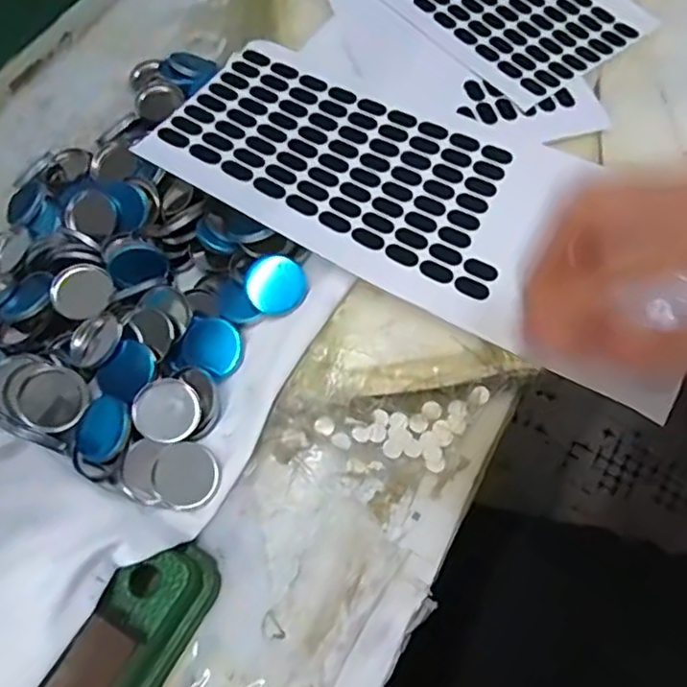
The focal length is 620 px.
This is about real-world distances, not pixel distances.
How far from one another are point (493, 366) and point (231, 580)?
0.161 meters

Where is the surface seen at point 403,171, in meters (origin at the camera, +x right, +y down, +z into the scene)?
(0.034, -0.097, 0.350)

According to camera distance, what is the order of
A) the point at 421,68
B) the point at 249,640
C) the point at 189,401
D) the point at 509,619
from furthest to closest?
the point at 509,619 → the point at 421,68 → the point at 189,401 → the point at 249,640

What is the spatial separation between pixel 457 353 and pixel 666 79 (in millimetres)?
243

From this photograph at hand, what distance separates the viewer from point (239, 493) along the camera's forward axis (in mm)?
303

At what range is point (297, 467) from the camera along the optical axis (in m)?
0.304

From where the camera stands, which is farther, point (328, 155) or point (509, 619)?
point (509, 619)

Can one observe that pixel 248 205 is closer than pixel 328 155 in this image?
Yes

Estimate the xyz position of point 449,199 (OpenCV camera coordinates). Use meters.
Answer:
(0.058, -0.079, 0.343)

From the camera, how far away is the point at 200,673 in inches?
10.57

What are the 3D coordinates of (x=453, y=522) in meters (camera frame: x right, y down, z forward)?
(0.052, 0.084, 0.293)

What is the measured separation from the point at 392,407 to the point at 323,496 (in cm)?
5.5

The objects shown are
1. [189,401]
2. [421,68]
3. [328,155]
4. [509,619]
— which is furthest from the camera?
[509,619]

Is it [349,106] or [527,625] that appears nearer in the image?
[349,106]

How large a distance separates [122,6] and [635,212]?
1.449 feet

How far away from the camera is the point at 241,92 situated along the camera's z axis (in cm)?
36.6

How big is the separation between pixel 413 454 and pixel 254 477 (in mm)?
78

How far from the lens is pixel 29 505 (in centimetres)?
26.6

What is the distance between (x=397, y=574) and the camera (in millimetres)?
284

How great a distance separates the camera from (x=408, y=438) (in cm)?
30.3

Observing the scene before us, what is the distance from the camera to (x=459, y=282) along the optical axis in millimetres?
319

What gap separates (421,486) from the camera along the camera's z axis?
0.298 metres

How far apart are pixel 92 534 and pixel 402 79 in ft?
1.001
